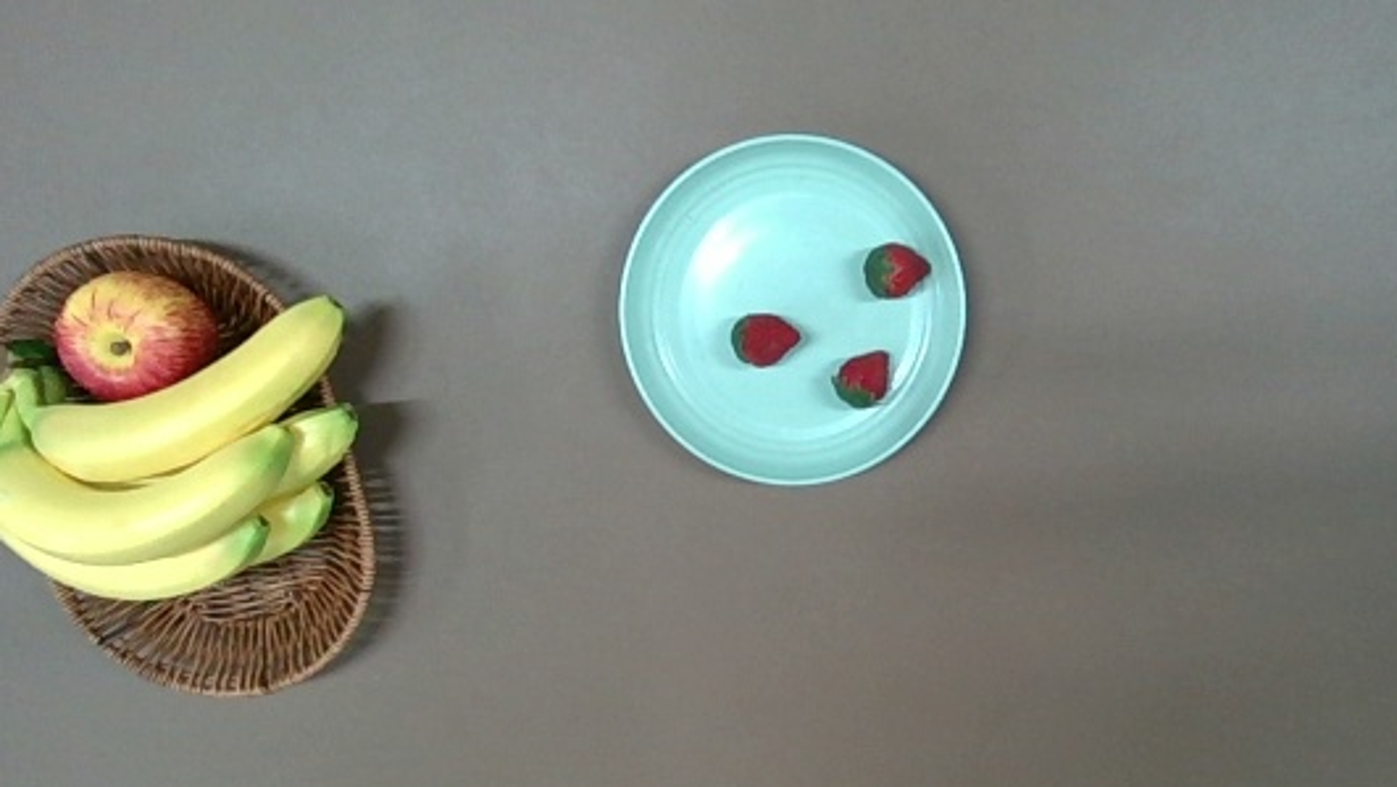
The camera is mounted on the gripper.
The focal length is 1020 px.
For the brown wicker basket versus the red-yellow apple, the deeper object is the brown wicker basket.
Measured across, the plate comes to 0.199m.
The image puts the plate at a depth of 0.593m.
